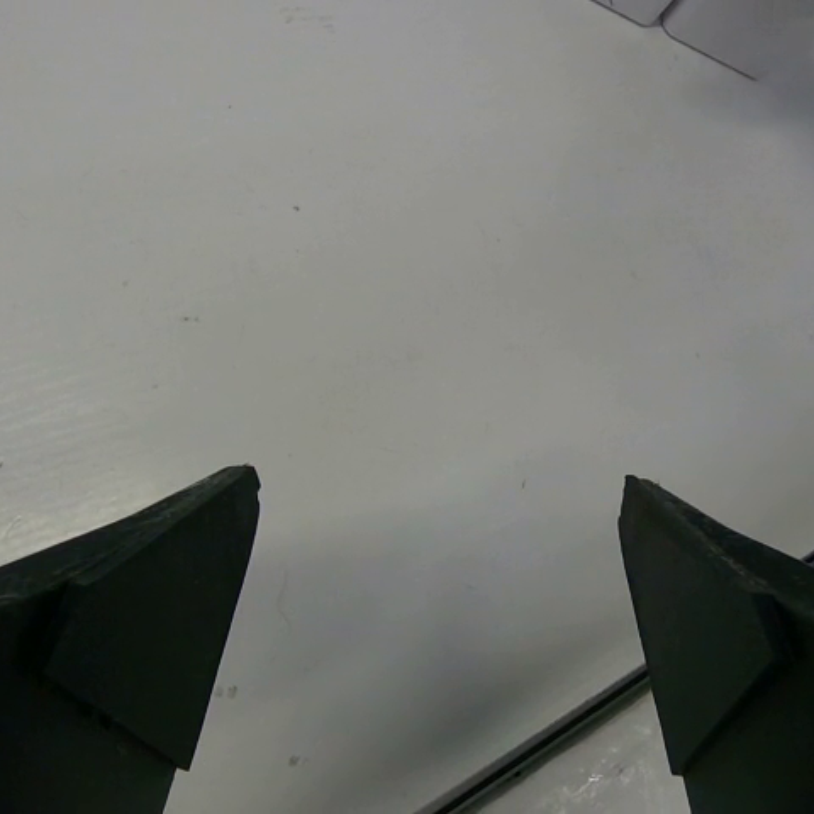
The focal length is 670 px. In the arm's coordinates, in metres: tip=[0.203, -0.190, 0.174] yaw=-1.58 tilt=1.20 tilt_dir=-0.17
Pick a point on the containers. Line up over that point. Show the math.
Containers: at (733, 26)
Spot straight below the gripper: (306, 546)
Gap right in the image: about 0.246 m
Gap up in the image: about 0.348 m
Image right, in the arm's axes = (cos(yaw), sin(yaw)) = (cos(-1.58), sin(-1.58)) = (-0.009, -1.000)
Image up, in the arm's axes = (-sin(yaw), cos(yaw)) = (1.000, -0.009)
Move = gap right * image right + gap up * image up = 0.246 * (-0.009, -1.000) + 0.348 * (1.000, -0.009) = (0.346, -0.249) m
Target = tip + move = (0.203, -0.190) + (0.346, -0.249) = (0.549, -0.439) m
Distance to move = sqrt(0.346^2 + (-0.249)^2) = 0.426 m
Lined up before moving (within 0.02 m)? 0.426 >= 0.02, so no
